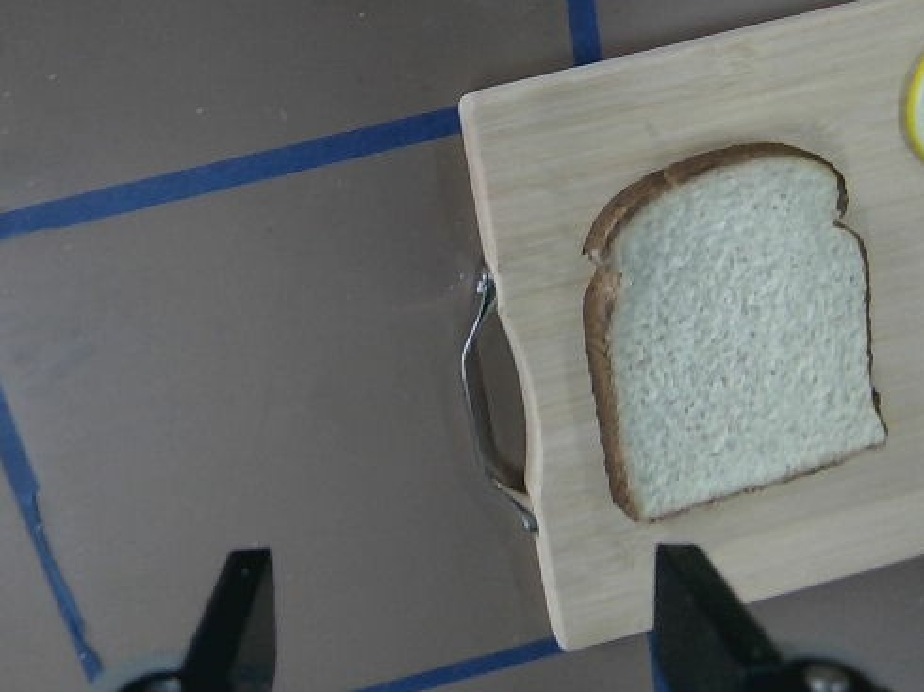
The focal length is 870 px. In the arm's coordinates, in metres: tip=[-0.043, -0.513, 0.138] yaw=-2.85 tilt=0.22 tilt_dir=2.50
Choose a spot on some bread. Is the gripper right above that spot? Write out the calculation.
Bread: pixel (728, 287)
Where the gripper would land: (367, 304)
Gap right in the picture ≈ 0.129 m
Gap up in the picture ≈ 0.007 m
Picture right, in the arm's axes = (cos(yaw), sin(yaw)) = (cos(-2.85), sin(-2.85)) = (-0.958, -0.287)
Picture up, in the arm's axes = (-sin(yaw), cos(yaw)) = (0.287, -0.958)
Move = gap right × picture right + gap up × picture up = 0.129 × (-0.958, -0.287) + 0.007 × (0.287, -0.958) = (-0.122, -0.044) m
Target = tip + move = (-0.043, -0.513) + (-0.122, -0.044) = (-0.165, -0.557) m
Length of the move = √((-0.122)² + (-0.044)²) = 0.130 m
Lined up (within 0.02 m)? 0.130 ≥ 0.02, so no
